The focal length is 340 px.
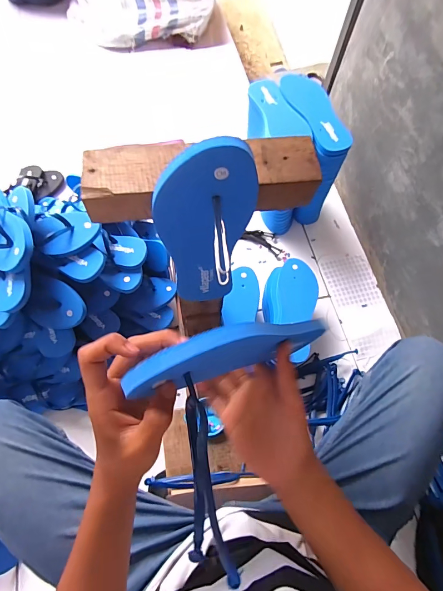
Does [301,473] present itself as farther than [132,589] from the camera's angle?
No

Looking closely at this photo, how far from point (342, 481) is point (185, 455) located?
29.4 cm

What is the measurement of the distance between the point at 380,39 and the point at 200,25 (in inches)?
28.48

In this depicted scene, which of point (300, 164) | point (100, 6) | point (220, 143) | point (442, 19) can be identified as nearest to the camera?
point (220, 143)

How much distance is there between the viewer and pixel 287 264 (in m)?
0.784

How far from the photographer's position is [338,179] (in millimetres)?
997

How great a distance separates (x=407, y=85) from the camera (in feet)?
2.271

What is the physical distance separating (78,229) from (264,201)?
46.2cm

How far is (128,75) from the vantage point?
1.229m

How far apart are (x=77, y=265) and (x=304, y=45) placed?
1349 mm

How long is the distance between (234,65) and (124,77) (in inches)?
15.93

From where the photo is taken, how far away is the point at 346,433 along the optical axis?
0.504 metres

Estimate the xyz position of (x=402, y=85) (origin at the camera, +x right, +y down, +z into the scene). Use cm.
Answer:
(36.6, -42.5, 70.4)

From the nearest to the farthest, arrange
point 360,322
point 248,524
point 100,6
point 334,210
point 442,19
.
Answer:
point 248,524 < point 442,19 < point 360,322 < point 334,210 < point 100,6

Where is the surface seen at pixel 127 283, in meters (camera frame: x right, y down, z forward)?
(-0.196, -0.023, 0.689)

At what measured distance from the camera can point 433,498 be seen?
0.627 metres

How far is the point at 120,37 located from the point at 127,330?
1.054 meters

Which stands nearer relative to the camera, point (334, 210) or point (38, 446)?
point (38, 446)

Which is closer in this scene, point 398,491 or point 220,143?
point 220,143

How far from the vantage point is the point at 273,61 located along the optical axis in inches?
56.38

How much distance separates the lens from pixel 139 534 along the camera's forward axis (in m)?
0.435

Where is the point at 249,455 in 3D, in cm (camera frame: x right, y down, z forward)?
(2.8, 16.3, 33.6)

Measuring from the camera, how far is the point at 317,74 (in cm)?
107.9
